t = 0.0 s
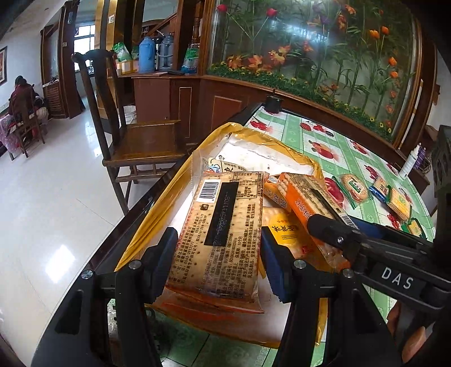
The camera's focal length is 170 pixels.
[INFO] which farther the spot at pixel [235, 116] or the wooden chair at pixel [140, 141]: The wooden chair at pixel [140, 141].
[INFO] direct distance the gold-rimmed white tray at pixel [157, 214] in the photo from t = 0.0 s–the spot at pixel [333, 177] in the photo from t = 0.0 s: 34.3 cm.
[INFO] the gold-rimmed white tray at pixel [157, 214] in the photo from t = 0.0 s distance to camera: 15.3 cm.
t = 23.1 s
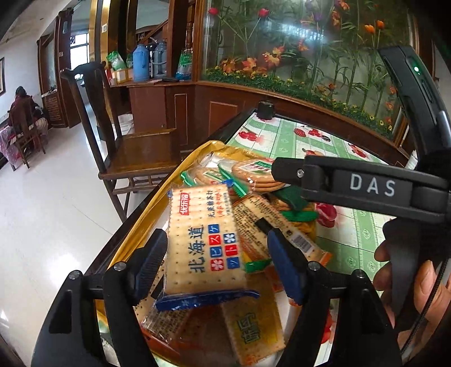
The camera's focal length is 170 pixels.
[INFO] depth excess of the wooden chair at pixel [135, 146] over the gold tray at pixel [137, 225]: 71.5 cm.
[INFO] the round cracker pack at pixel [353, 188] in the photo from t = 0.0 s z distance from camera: 26.7 cm.
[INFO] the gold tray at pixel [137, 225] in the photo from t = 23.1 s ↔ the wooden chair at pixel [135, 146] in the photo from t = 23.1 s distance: 84.3 cm.
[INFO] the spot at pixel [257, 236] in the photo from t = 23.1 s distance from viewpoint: 15.4 cm.
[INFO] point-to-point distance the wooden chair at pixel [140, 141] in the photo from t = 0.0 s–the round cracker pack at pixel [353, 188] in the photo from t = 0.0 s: 90.1 cm.
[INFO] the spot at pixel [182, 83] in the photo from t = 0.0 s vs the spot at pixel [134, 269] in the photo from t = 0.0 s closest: The spot at pixel [134, 269] in the photo from t = 0.0 s.
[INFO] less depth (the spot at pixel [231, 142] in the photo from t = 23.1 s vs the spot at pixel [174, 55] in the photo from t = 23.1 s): The spot at pixel [231, 142] in the photo from t = 23.1 s.
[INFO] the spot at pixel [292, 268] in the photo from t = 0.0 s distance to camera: 7.0 cm.
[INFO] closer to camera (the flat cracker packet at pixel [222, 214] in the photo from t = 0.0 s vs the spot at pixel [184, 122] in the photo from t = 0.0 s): The flat cracker packet at pixel [222, 214] in the photo from t = 0.0 s.
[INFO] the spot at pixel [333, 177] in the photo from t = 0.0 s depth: 30.8 cm.
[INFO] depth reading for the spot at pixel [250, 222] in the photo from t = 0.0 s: 11.2 cm.
